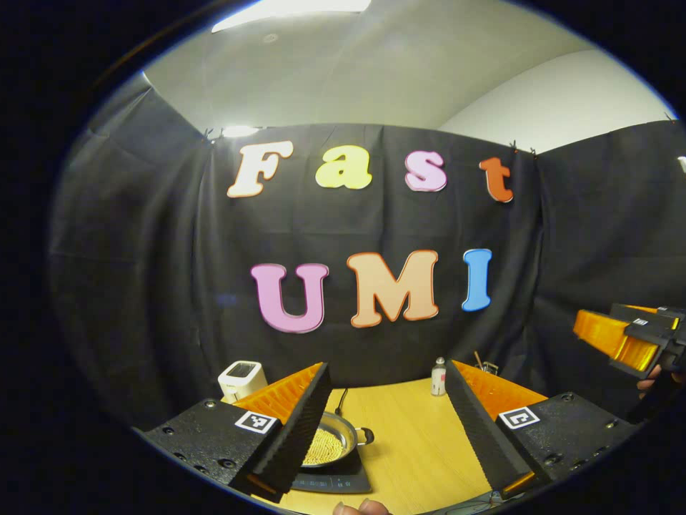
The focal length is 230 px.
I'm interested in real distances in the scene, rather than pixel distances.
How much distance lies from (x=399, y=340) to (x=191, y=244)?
984 mm

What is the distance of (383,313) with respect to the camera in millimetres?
803

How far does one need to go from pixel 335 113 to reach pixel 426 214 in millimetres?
1753

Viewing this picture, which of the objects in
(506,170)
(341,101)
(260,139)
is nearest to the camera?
(506,170)

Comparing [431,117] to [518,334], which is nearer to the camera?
[518,334]

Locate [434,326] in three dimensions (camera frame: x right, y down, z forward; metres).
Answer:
(0.352, 0.310, 0.804)

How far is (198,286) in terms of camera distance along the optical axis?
2.714ft

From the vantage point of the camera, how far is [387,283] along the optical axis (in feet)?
2.61

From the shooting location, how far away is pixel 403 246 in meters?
0.82

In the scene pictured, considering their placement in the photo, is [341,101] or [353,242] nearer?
[353,242]

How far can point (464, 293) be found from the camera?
0.80 m

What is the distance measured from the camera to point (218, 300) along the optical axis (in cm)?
83.4

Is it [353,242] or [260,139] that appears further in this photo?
[260,139]

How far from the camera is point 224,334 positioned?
0.81 meters

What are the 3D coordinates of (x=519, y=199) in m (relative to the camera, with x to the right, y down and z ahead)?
(0.785, -0.314, 0.776)

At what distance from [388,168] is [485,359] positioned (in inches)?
41.79

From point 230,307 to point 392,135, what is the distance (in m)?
1.08

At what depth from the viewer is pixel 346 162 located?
872mm

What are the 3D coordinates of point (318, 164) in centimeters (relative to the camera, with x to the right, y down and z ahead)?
(-11.7, -43.6, 88.3)

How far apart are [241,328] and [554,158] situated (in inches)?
64.27

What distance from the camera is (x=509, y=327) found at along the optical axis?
0.80 metres

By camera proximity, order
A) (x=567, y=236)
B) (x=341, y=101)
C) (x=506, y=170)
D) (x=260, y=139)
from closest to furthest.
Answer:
(x=567, y=236), (x=506, y=170), (x=260, y=139), (x=341, y=101)

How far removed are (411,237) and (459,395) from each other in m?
0.78
